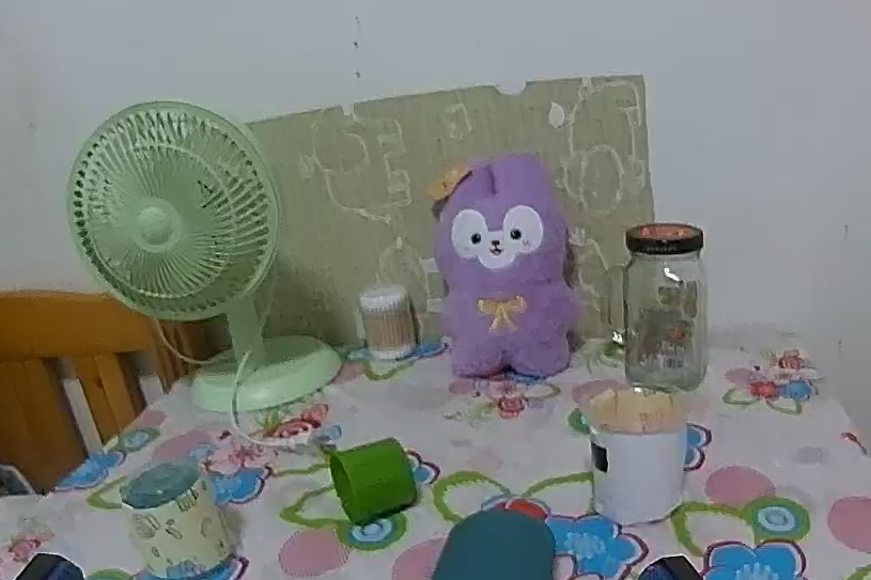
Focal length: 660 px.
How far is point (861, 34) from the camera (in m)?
0.467
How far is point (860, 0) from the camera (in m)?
0.452
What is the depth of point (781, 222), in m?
0.581
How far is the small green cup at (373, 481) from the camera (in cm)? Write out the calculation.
Real span: about 5.4 cm
Edges: (366, 444), (382, 519)
Span in pixels = sqrt((382 - 366)^2 + (519 - 444)^2) = 77 px
Distance = focal length * real span / span in pixels = 660 * 5.4 / 77 = 46.3 cm
